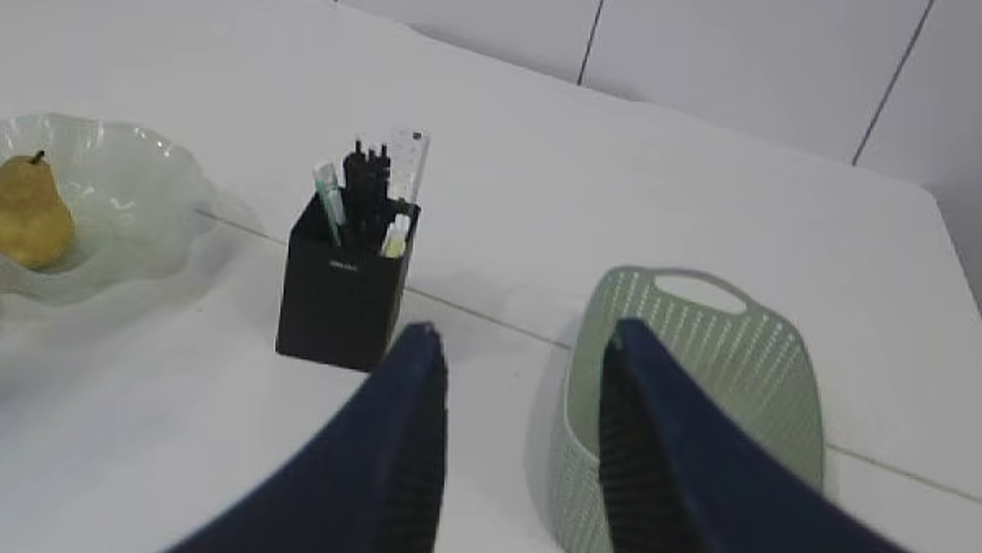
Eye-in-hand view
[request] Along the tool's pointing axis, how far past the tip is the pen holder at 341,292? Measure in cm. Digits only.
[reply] 36
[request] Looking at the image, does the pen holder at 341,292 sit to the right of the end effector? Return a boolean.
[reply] false
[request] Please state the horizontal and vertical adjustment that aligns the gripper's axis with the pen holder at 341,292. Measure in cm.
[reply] 11 left; 22 down
